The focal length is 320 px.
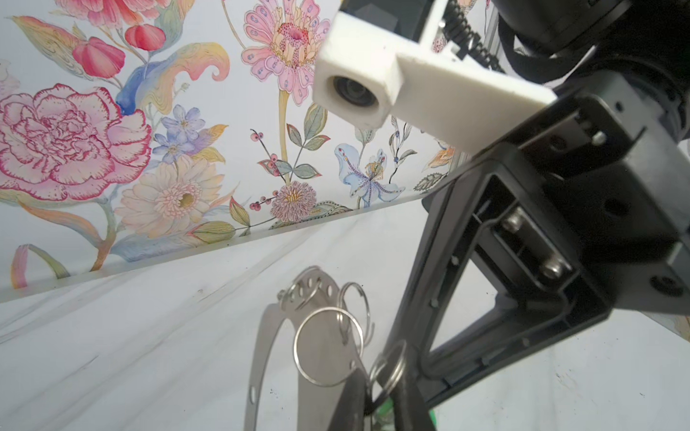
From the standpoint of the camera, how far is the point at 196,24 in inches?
16.73

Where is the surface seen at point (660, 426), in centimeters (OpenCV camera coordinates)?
(37.2, 23.3, 34.2)

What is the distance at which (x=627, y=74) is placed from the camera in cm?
12.0

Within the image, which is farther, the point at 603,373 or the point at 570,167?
the point at 603,373

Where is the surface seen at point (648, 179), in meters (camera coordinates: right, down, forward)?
(0.083, -0.009, 0.079)

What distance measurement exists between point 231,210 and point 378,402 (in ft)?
1.72

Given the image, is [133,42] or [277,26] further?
[277,26]

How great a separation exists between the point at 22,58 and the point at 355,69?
1.412 feet

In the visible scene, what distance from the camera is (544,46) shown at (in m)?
0.15

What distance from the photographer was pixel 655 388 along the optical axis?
1.260 ft

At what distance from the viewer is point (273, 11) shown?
463 millimetres

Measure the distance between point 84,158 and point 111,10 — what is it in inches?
6.50

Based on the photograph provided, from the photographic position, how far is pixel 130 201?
48.3 centimetres

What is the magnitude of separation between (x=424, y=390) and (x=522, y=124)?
9.5cm

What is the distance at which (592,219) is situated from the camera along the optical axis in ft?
0.32

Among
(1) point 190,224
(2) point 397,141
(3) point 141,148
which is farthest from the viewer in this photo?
(2) point 397,141

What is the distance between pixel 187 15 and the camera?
417mm

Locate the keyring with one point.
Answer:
(320, 353)
